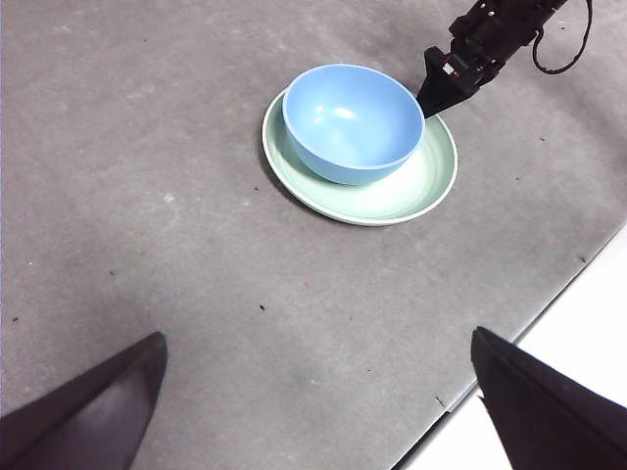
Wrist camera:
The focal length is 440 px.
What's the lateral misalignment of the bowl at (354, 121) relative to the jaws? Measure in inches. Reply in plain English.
To be in line with the bowl at (354, 121), the fingertips should slide 1.4 in to the right.
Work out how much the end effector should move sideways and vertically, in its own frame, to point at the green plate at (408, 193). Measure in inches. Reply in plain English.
The sideways and vertical offset from the gripper's axis to the green plate at (408, 193) is 3.5 in to the right and 1.9 in down.
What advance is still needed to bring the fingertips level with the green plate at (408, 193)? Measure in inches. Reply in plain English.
Ignoring sideways offset, the green plate at (408, 193) is ahead of the fingertips along the approach axis by 13.2 in.
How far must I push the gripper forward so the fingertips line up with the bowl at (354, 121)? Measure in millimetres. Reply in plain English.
The forward distance from the fingertips along the gripper's pointing direction to the bowl at (354, 121) is 382 mm.
